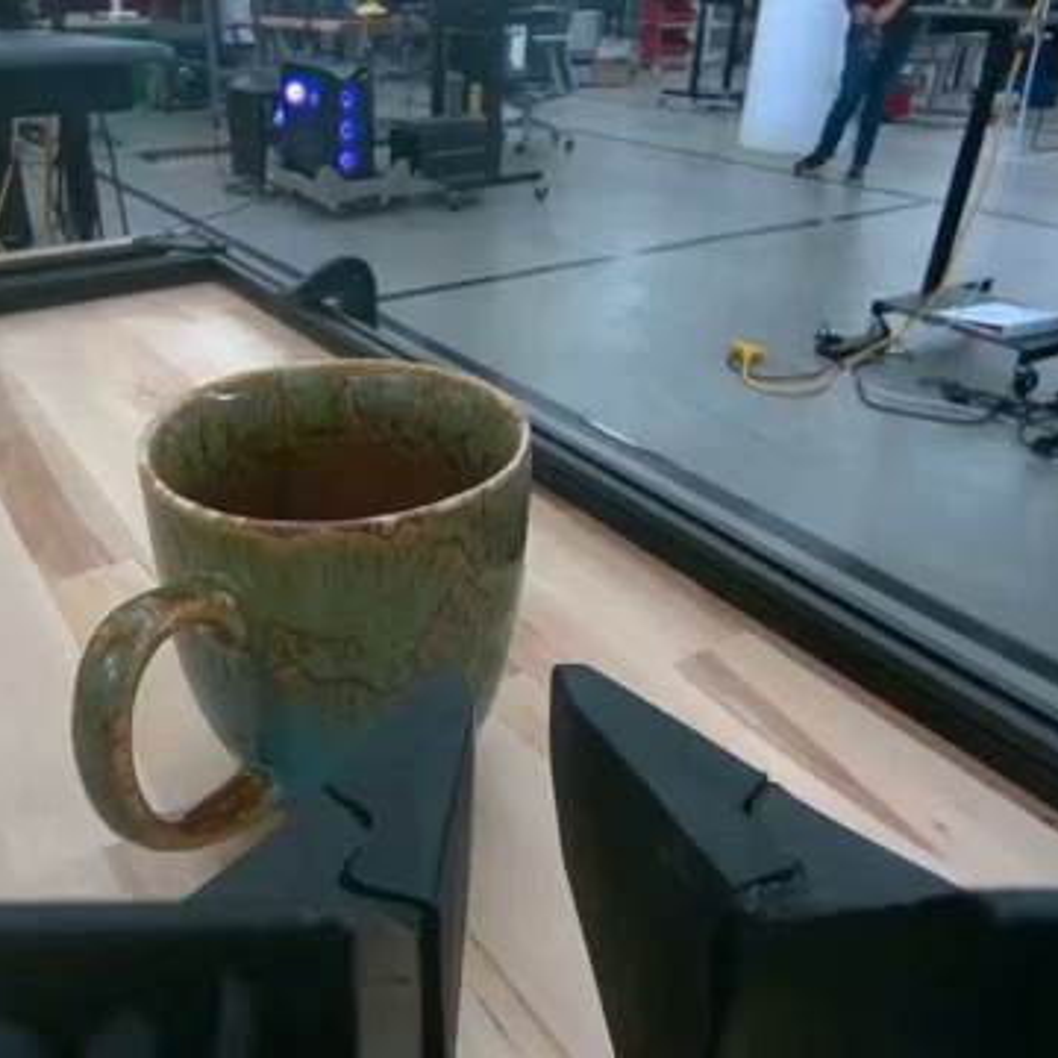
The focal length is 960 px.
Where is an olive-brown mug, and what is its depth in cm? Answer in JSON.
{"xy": [327, 574], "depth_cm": 21.2}
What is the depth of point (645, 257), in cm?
435.5
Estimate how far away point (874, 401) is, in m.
2.926
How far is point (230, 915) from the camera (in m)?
0.035
